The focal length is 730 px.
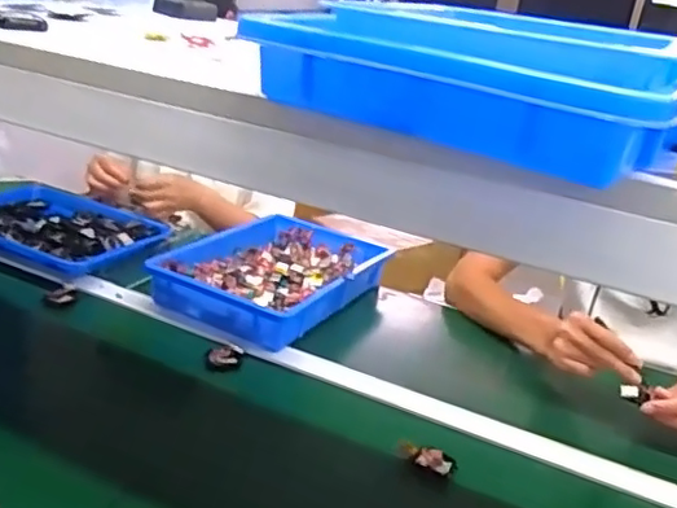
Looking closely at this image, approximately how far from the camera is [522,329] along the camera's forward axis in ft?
3.38

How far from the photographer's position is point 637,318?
1132 millimetres

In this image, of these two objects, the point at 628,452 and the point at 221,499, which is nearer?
the point at 221,499

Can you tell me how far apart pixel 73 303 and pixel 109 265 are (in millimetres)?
84

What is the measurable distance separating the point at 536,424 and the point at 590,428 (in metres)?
0.07

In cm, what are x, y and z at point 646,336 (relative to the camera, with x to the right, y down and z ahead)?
(46.2, 12.3, 112.8)

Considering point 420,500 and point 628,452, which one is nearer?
point 420,500

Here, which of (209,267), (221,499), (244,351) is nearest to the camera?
(221,499)

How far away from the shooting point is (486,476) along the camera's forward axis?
0.82m

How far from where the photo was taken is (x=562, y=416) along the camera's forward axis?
0.99 m

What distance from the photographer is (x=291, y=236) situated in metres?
1.24

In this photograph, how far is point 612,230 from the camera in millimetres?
458

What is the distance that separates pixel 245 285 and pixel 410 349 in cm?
26.5

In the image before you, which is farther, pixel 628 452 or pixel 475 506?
pixel 628 452

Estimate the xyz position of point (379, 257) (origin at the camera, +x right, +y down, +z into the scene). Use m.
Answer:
(0.066, 0.005, 1.187)

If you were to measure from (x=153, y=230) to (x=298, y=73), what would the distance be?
903 millimetres

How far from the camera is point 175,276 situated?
999mm

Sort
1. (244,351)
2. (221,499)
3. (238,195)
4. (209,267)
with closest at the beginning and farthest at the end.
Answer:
1. (221,499)
2. (244,351)
3. (209,267)
4. (238,195)

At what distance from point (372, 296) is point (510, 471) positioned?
0.43m

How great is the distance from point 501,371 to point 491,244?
22.91 inches

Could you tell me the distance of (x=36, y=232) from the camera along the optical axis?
110.3cm

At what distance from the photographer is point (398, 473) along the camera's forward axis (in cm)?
81.7

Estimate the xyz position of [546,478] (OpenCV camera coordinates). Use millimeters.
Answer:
(225, 243, 809)
